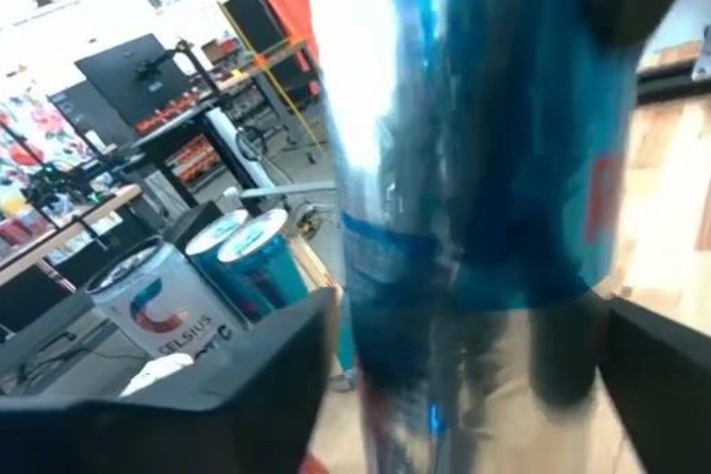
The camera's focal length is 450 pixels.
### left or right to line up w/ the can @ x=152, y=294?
Left, judging by the image.

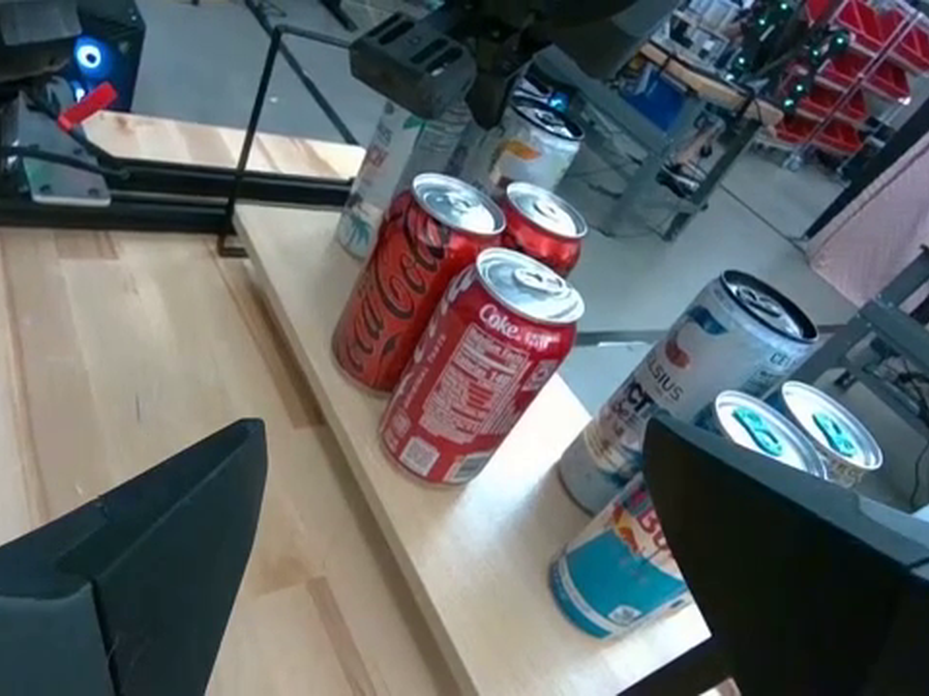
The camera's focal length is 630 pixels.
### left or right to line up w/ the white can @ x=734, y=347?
Right, judging by the image.

